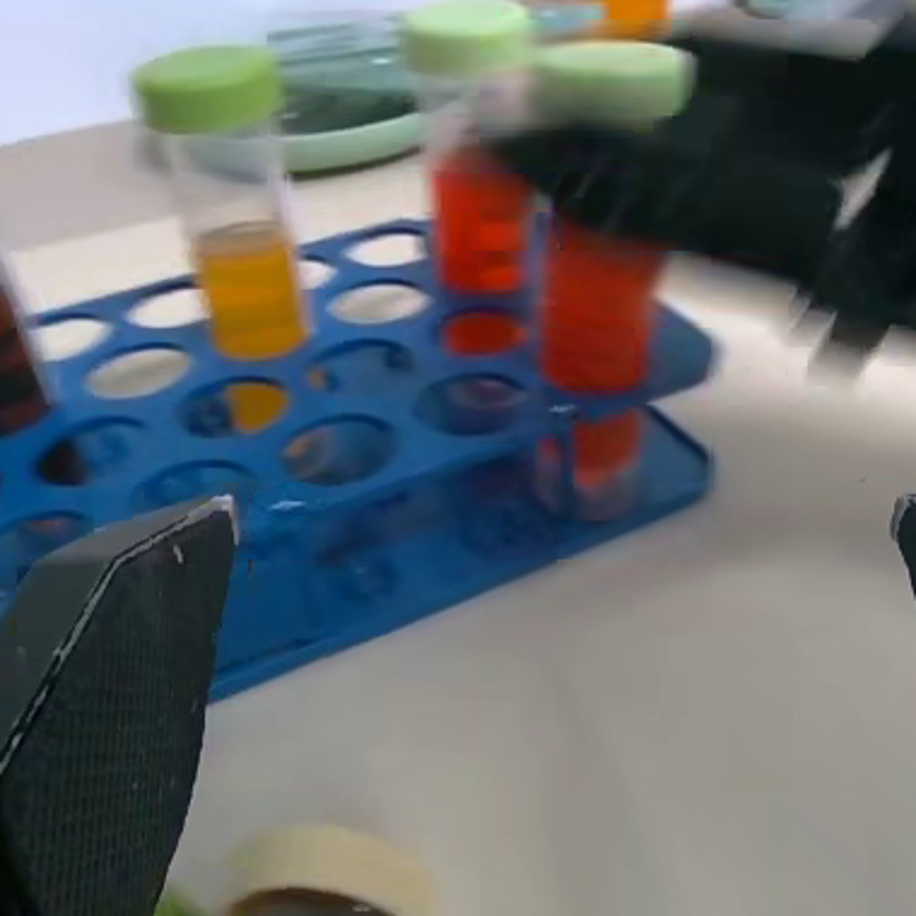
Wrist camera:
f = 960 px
<question>How wide does the hand have to open to take the green cap at pixel (208, 87)?
A. 3.2 centimeters
B. 2.1 centimeters</question>
<answer>A. 3.2 centimeters</answer>
<question>So how far is the blue rack at pixel (348, 574) from the green cap at pixel (208, 87)?
A. 12.2 centimeters
B. 7.0 centimeters</question>
<answer>A. 12.2 centimeters</answer>
